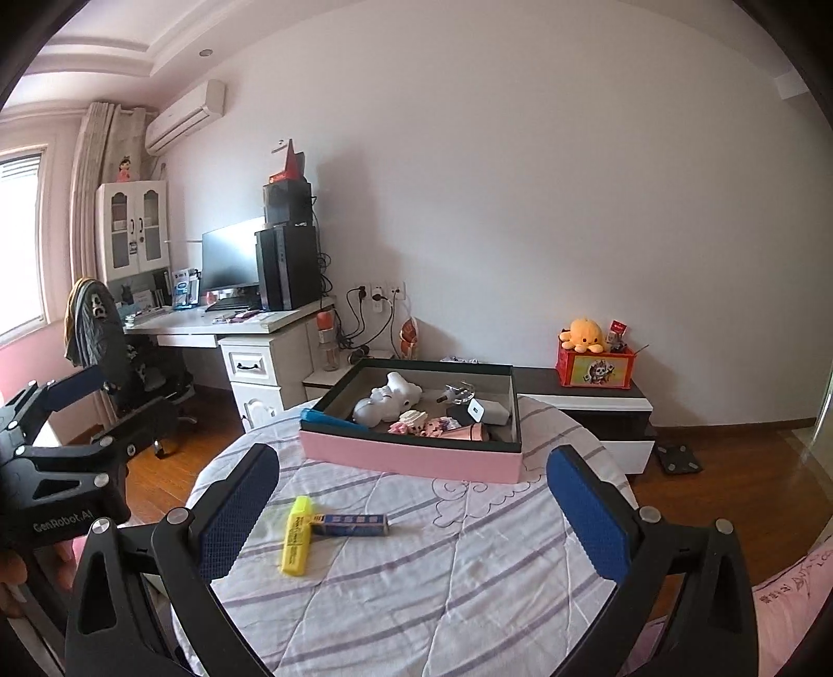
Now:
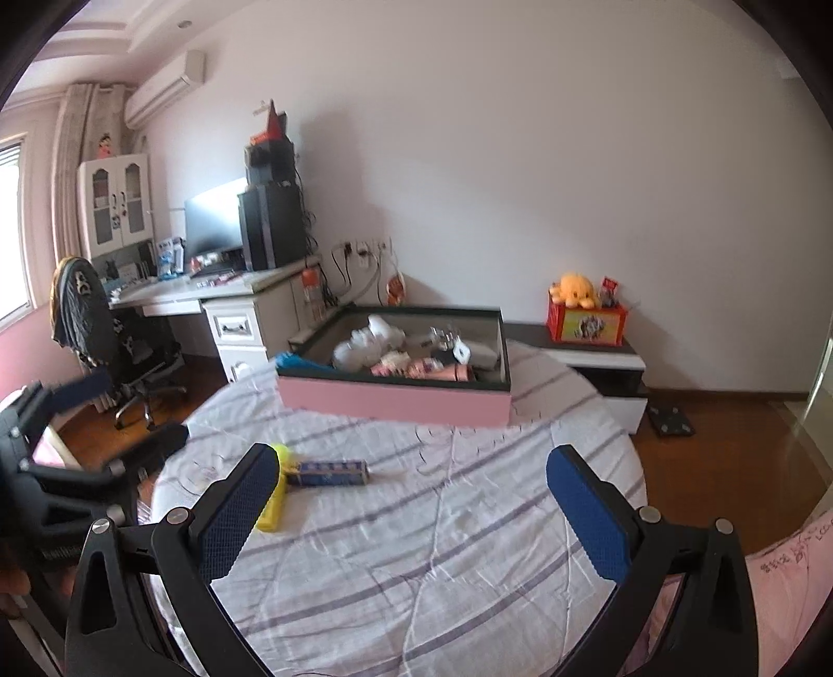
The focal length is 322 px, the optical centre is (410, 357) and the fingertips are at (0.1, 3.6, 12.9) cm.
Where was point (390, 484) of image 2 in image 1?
[409, 536]
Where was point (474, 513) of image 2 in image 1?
[485, 563]
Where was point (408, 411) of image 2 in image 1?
[425, 467]
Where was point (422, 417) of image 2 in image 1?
[438, 473]
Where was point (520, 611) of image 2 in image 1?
[524, 649]
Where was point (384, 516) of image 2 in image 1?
[403, 565]
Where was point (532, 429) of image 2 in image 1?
[540, 485]
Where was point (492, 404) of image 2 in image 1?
[504, 462]
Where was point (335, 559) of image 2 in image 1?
[358, 602]
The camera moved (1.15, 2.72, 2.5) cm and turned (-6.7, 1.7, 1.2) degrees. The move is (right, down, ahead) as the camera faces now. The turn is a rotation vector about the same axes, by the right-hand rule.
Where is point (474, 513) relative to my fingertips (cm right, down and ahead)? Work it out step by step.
Match in image 1: (485, 563)
Lens distortion: too large to triangulate
Depth by eye ≈ 23.9 cm
Right of the camera ≈ 5.2 cm
Down from the camera ≈ 12.9 cm
Offset = (right, down, depth) − fingertips = (5.2, 12.9, 23.9) − (0.1, 3.6, 12.9) = (5.1, 9.3, 11.0) cm
Is that point where the fingertips would close? no
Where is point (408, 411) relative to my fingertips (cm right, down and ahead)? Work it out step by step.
Match in image 1: (425, 467)
Lens distortion: too large to triangulate
Depth by eye ≈ 35.0 cm
Right of the camera = (x − centre x) × depth / focal length = (408 − 410) × 35.0 / 322 = -0.2 cm
Down from the camera = (y − centre y) × depth / focal length = (411 − 357) × 35.0 / 322 = 5.9 cm
Offset = (right, down, depth) − fingertips = (-0.2, 5.9, 35.0) − (0.1, 3.6, 12.9) = (-0.3, 2.3, 22.1) cm
Is that point where the fingertips would close? no
